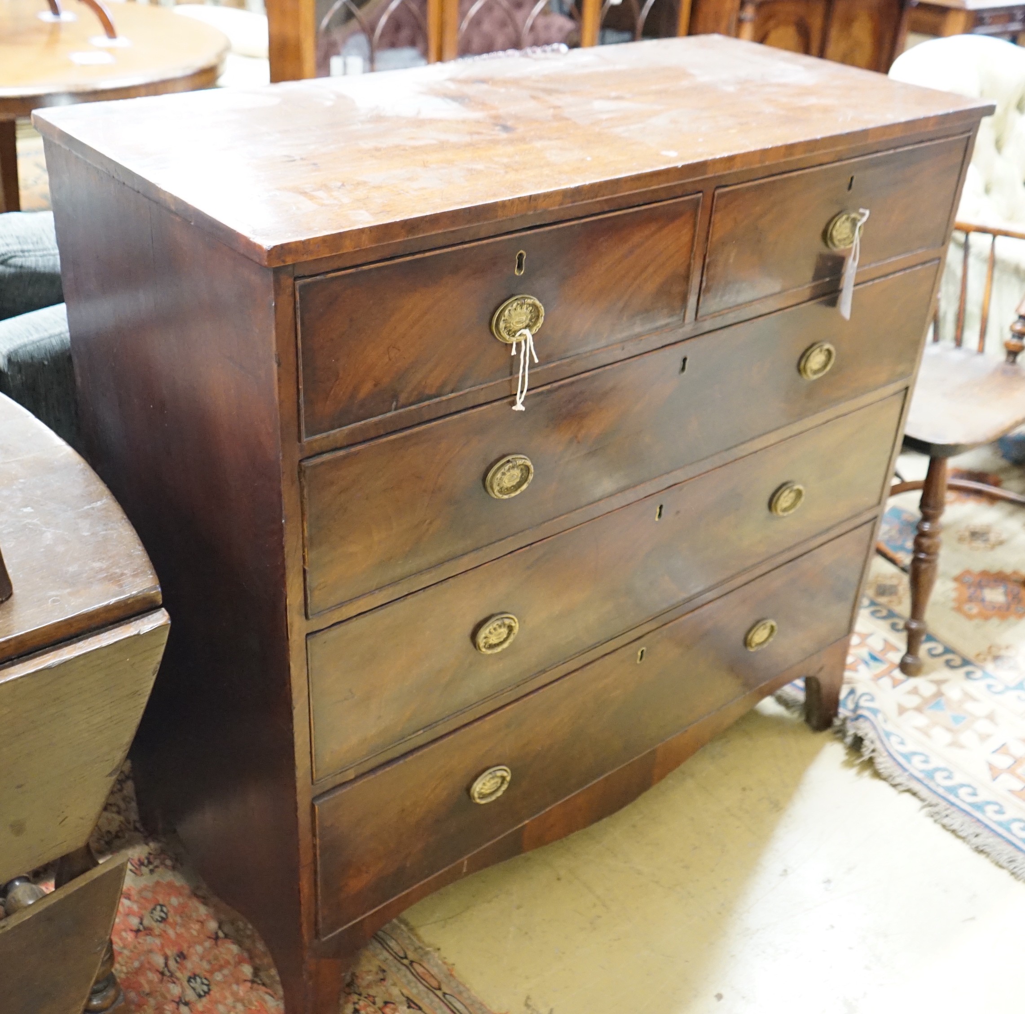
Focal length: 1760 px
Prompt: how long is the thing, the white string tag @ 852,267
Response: 0.16 metres

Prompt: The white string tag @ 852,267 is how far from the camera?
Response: 2.51 metres

